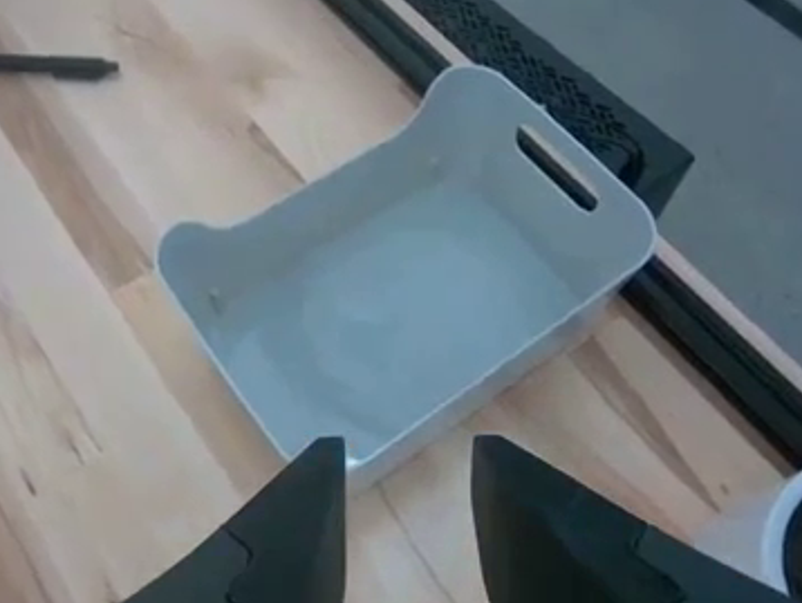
With this view, which vertical direction should the gripper go to line up with the black pen at 90,70? Answer: Up
Is the black pen at 90,70 to the right or left of the gripper in the image? Answer: Left
